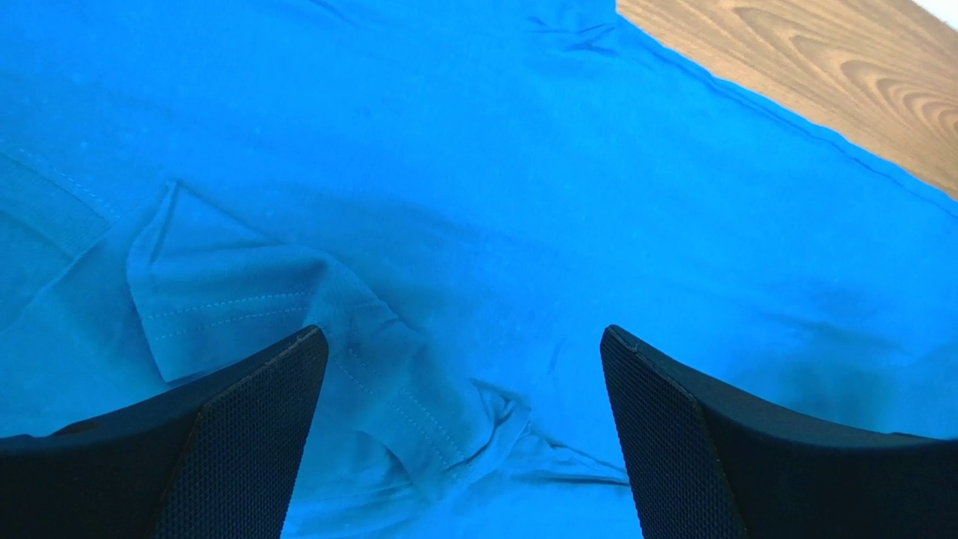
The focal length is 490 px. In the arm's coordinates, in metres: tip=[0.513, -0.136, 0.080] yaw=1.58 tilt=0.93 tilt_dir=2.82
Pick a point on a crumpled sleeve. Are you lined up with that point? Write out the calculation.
Crumpled sleeve: at (259, 298)
Where the gripper would land if lowered straight down: (413, 320)
Offset right in the picture ≈ -0.059 m
Offset up in the picture ≈ 0.012 m
Picture right, in the arm's axes = (cos(yaw), sin(yaw)) = (cos(1.58), sin(1.58)) = (-0.009, 1.000)
Picture up, in the arm's axes = (-sin(yaw), cos(yaw)) = (-1.000, -0.009)
Move = offset right × picture right + offset up × picture up = -0.059 × (-0.009, 1.000) + 0.012 × (-1.000, -0.009) = (-0.011, -0.059) m
Goal = tip + move = (0.513, -0.136) + (-0.011, -0.059) = (0.502, -0.195) m
Length of the move = √((-0.011)² + (-0.059)²) = 0.060 m
Lined up (within 0.02 m)? 0.060 ≥ 0.02, so no
